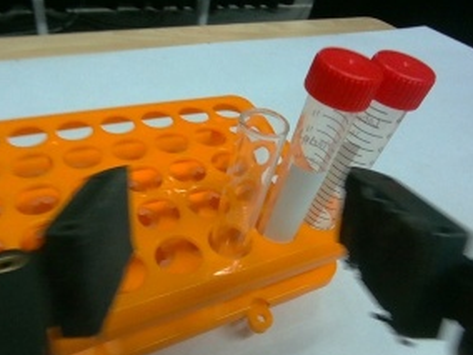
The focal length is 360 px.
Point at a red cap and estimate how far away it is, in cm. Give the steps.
Position in the image: (343, 77)
Endpoints: (312, 64), (373, 94)
Size in pixels = sqrt((373 - 312)^2 + (94 - 64)^2) = 68 px
Real size: about 2.0 cm
Distance = focal length * real size / size in pixels = 360 * 2.0 / 68 = 10.6 cm
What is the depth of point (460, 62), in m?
0.481
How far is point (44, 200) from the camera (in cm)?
15.6
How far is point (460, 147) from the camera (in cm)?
32.0
